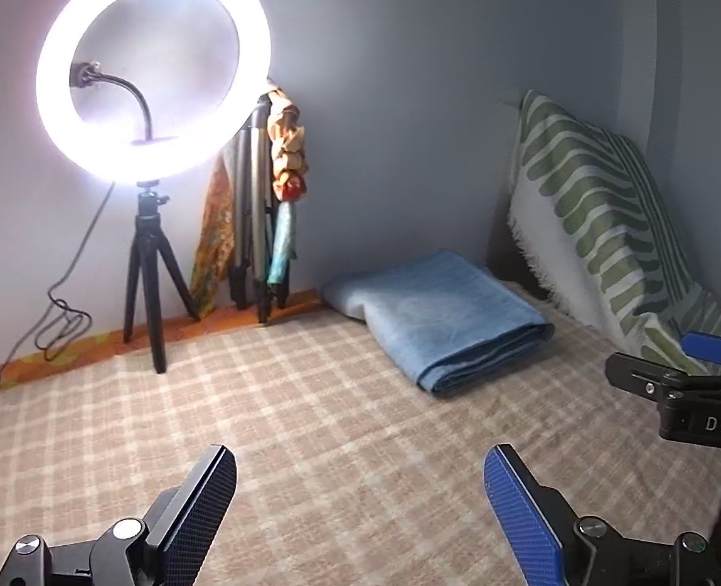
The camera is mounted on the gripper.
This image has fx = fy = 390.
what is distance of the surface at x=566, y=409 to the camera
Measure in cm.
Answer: 39.7 cm.
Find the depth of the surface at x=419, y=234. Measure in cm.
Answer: 66.2 cm.
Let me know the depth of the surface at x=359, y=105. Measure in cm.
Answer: 51.3 cm.
